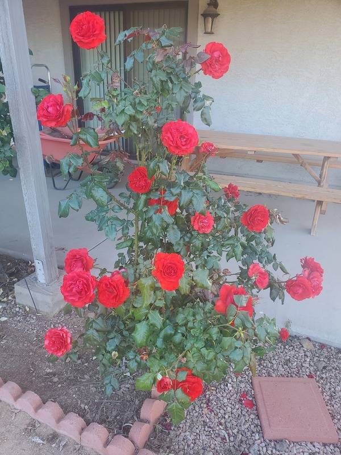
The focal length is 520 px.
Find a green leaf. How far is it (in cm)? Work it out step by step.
Pixel: (146, 289)
Endpoints: (146, 276), (147, 305)
Size in pixels = √((147 - 146)² + (305 - 276)²) = 29 px
Physical size ≈ 9.4 cm
Depth = focal length × physical size / size in pixels = 520 × 9.4 / 29 = 168.6 cm
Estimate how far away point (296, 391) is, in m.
2.188
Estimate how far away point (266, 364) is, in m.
2.348
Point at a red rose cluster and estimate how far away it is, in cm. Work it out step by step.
Pixel: (88, 283)
Endpoints: (65, 269), (124, 300)
Size in pixels = √((124 - 65)² + (300 - 269)²) = 67 px
Physical size ≈ 21.8 cm
Depth = focal length × physical size / size in pixels = 520 × 21.8 / 67 = 169.2 cm
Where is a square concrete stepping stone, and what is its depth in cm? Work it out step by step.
Pixel: (293, 409)
Endpoints: (252, 383), (337, 439)
Size in pixels = √((337 - 252)² + (439 - 383)²) = 102 px
Physical size ≈ 41.0 cm
Depth = focal length × physical size / size in pixels = 520 × 41.0 / 102 = 209.0 cm
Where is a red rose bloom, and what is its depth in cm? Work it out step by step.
Pixel: (179, 137)
Endpoints: (162, 128), (195, 146)
Size in pixels = √((195 - 162)² + (146 - 128)²) = 38 px
Physical size ≈ 11.7 cm
Depth = focal length × physical size / size in pixels = 520 × 11.7 / 38 = 160.1 cm
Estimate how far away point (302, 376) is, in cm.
229.0
